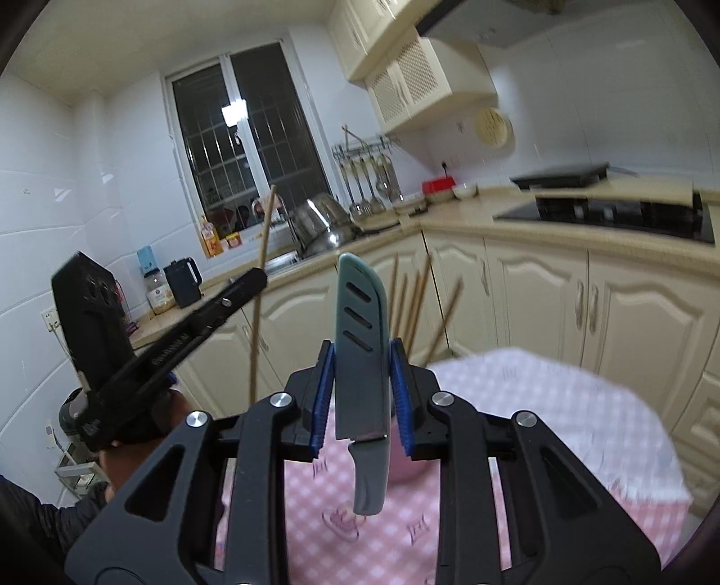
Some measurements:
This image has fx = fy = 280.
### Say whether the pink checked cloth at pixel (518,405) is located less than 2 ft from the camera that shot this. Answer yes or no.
Yes.

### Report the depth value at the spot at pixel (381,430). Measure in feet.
Its depth is about 0.3 ft.

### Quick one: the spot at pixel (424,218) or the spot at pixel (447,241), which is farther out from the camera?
The more distant is the spot at pixel (424,218).

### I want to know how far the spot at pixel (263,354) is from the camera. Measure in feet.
The depth is 3.7 ft.

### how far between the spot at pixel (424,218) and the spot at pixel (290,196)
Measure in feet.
It comes to 2.9 ft.

